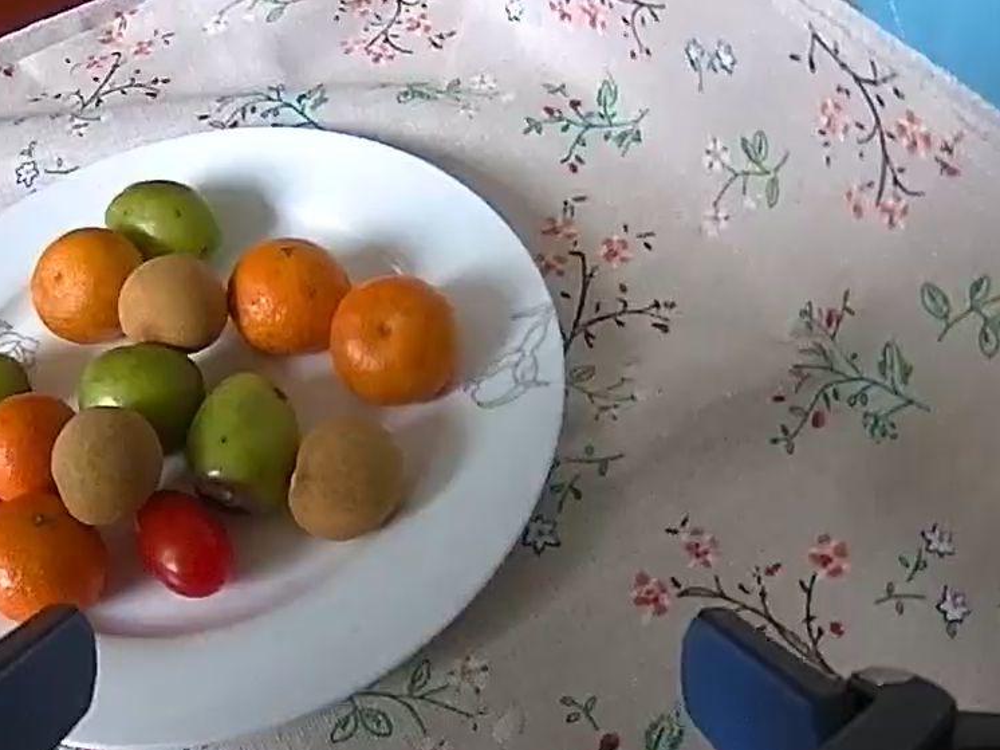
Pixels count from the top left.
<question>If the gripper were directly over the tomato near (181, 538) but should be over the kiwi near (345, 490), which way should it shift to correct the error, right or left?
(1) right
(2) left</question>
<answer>1</answer>
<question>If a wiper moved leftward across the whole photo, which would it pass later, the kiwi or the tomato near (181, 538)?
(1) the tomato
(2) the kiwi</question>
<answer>1</answer>
